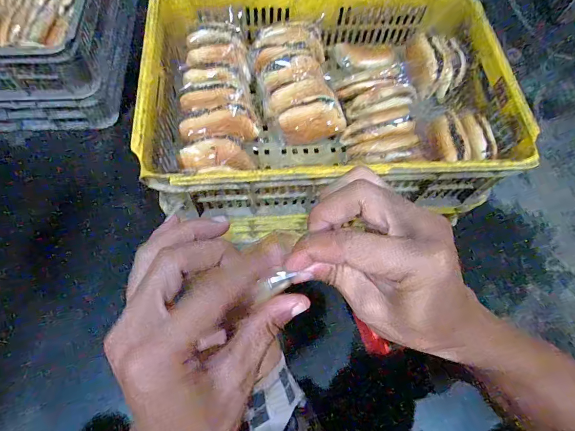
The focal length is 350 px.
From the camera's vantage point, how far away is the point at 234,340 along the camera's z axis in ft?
0.62

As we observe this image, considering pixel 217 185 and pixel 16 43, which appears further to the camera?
pixel 16 43

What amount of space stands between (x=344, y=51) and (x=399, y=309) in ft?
2.18

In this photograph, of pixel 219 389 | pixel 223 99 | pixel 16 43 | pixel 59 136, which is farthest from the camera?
pixel 59 136

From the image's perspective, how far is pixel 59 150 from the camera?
101.3 centimetres

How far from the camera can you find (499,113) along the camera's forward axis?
0.60 metres

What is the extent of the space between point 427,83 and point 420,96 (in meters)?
0.03

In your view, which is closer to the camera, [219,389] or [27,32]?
[219,389]

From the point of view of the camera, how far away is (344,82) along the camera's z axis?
0.67 m

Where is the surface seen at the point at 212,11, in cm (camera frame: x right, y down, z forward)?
(-14.9, -40.3, 67.4)

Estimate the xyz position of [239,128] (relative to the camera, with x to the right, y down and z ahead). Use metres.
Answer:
(-0.084, -0.153, 0.609)

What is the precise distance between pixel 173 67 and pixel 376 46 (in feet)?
1.40

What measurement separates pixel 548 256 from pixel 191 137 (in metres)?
0.63

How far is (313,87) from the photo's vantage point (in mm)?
648

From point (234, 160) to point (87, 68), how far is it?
1.847ft

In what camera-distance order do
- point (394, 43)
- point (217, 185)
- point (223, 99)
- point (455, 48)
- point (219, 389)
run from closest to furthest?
point (219, 389) < point (217, 185) < point (223, 99) < point (455, 48) < point (394, 43)

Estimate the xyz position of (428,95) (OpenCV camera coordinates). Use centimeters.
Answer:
(29.0, -24.7, 70.7)

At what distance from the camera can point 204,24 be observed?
2.236ft

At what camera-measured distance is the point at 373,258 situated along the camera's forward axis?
0.601 ft

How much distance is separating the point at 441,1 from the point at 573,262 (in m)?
0.54

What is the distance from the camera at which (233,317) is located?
19.3 centimetres

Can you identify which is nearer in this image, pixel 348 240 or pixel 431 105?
pixel 348 240

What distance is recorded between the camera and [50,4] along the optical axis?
92.7cm
